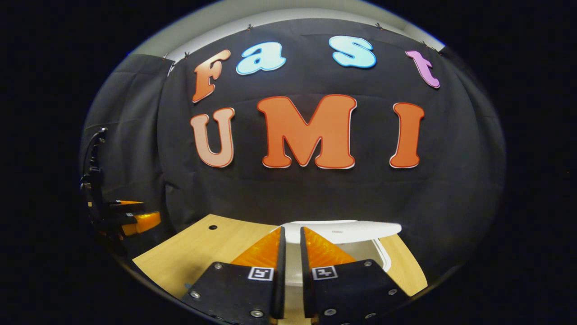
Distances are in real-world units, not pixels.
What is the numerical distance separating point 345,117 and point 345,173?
21.9cm

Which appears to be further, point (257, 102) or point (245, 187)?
point (245, 187)

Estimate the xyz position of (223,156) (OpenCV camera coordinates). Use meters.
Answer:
(-0.284, -0.049, 0.580)

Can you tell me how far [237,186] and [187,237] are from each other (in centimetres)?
40.8

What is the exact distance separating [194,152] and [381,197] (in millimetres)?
888

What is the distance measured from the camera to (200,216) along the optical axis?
25.41 inches

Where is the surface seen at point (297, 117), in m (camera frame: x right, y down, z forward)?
(0.027, -0.185, 0.458)

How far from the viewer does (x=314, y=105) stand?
17.19 inches

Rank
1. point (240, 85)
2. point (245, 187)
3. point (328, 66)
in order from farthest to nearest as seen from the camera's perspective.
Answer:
point (245, 187) → point (240, 85) → point (328, 66)

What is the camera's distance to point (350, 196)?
500 millimetres

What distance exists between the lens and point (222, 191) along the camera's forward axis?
63.9 cm

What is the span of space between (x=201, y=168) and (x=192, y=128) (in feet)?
0.78

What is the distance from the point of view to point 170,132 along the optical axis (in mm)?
530

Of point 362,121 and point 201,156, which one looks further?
point 201,156

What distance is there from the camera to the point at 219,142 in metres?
0.58

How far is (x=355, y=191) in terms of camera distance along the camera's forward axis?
0.49 m

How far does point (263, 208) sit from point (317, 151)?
366 mm

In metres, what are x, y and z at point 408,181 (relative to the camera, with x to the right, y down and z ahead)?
(0.476, 0.070, 0.427)

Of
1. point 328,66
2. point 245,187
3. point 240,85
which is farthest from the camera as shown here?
point 245,187

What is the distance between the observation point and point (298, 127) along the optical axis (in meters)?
0.47

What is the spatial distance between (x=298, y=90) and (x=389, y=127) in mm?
350

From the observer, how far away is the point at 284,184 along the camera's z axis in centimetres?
54.7

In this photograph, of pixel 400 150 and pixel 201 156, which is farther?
pixel 201 156
